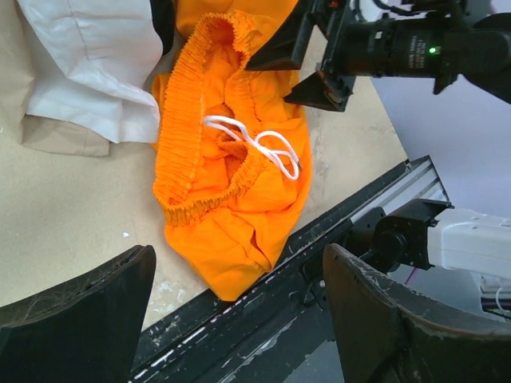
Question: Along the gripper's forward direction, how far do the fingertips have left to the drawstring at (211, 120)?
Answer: Approximately 23 cm

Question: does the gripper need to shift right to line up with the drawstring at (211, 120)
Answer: No

